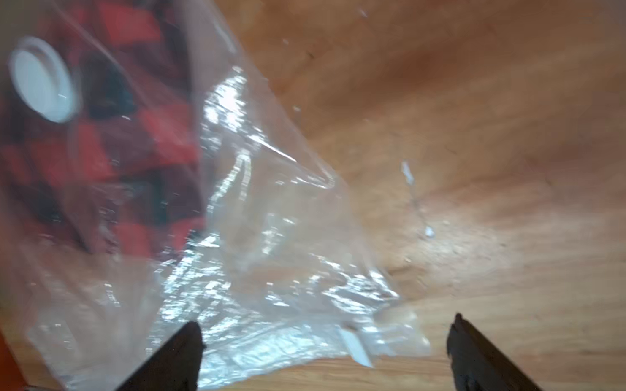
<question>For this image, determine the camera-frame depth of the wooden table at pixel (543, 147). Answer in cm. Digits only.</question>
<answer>12.4</answer>
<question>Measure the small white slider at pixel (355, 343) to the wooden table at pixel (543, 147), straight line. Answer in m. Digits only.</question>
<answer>0.163</answer>
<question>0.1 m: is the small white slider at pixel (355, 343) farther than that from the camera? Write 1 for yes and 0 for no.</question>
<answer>1</answer>
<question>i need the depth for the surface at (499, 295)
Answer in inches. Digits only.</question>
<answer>6.0</answer>
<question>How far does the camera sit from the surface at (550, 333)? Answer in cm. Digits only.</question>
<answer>14.6</answer>
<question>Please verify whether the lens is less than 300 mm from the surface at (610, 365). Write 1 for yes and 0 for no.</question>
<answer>1</answer>
